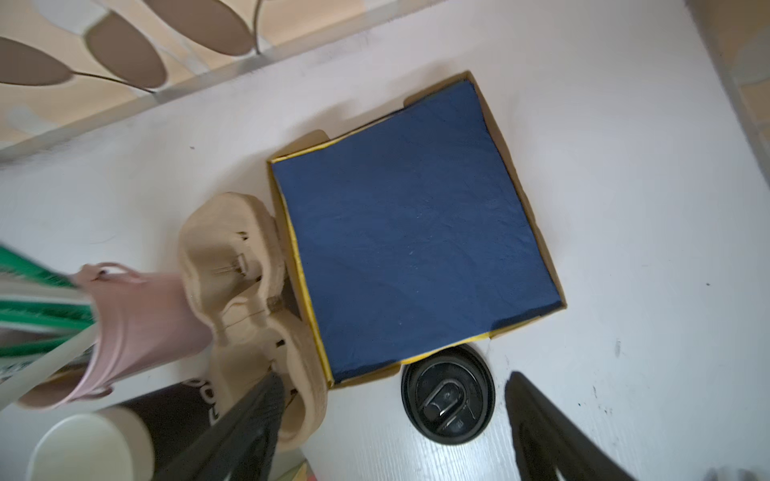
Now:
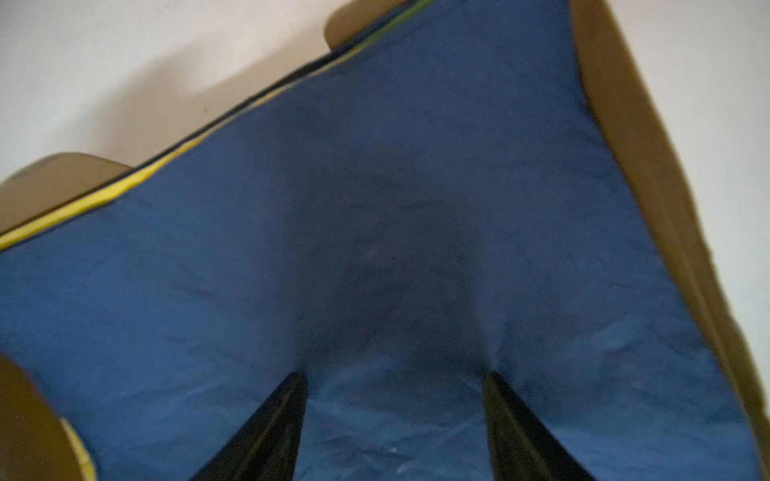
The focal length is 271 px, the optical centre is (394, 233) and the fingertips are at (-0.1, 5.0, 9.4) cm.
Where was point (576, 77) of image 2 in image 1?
[482, 119]
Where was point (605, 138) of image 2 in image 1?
[492, 138]
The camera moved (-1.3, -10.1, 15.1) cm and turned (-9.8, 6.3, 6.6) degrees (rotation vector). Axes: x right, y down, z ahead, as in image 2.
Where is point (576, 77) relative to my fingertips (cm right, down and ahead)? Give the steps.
In image 1: (482, 119)
Lens distortion: small
Corrected for the turn = (482, 119) rotated by (9.8, -6.3, -6.6) degrees = (440, 55)
Parallax in x = 440 - 576 = -136 px
Pixels from centre = 440 - 394 = 46 px
Depth = (focal length * move right - pixels from centre * move ahead) / parallax = (271 * (-1.3) - 46 * 15.1) / (-136) = (-352.3 - 694.6) / (-136) = -1046.9 / (-136) = 7.7 cm
Right of the camera ≈ 5.2 cm
Down from the camera ≈ -4.2 cm
Offset = (right, down, depth) - fingertips = (5.2, -4.2, 7.7) - (-0.1, 5.0, 9.4) = (5.3, -9.2, -1.7) cm
Would the fingertips close on that exact spot? no
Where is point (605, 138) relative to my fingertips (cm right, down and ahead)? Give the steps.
In image 1: (492, 138)
Lens distortion: small
Corrected for the turn = (492, 138) rotated by (9.8, -6.3, -6.6) degrees = (451, 76)
Parallax in x = 451 - 605 = -154 px
Pixels from centre = 451 - 394 = 57 px
Depth = (focal length * move right - pixels from centre * move ahead) / parallax = (271 * (-1.3) - 57 * 15.1) / (-154) = (-352.3 - 860.7) / (-154) = -1213 / (-154) = 7.9 cm
Right of the camera ≈ 6.1 cm
Down from the camera ≈ -2.6 cm
Offset = (right, down, depth) - fingertips = (6.1, -2.6, 7.9) - (-0.1, 5.0, 9.4) = (6.2, -7.6, -1.5) cm
Would the fingertips close on that exact spot? no
